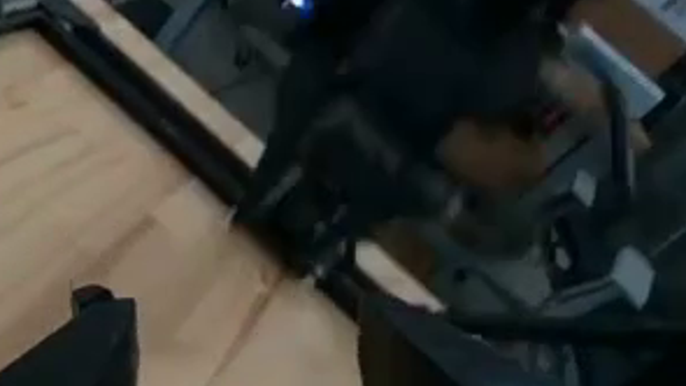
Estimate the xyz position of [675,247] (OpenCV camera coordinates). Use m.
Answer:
(0.997, 0.170, 2.556)

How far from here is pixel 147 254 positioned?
2.206 ft

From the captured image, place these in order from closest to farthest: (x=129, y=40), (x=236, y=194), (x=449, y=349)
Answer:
(x=449, y=349)
(x=236, y=194)
(x=129, y=40)

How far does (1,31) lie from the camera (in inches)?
29.68

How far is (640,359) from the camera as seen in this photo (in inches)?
31.39

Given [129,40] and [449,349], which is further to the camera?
[129,40]

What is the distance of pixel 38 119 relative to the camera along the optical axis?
70.0cm

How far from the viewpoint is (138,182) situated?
745mm

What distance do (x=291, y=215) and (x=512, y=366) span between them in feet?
2.42

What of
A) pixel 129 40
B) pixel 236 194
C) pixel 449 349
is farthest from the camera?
pixel 129 40

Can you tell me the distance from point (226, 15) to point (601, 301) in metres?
2.41

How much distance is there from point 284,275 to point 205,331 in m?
0.17

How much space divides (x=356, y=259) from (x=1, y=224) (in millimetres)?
443

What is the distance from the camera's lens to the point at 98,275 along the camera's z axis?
608mm

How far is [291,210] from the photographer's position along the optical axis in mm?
818

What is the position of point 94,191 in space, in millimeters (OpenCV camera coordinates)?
(-235, -1, 683)

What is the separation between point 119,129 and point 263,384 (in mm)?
322

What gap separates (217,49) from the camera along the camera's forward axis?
348.8cm

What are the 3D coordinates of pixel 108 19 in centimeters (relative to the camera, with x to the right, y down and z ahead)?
(-29.9, -22.2, 92.6)

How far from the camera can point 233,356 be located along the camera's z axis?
0.66 metres

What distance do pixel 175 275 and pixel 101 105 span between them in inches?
9.25
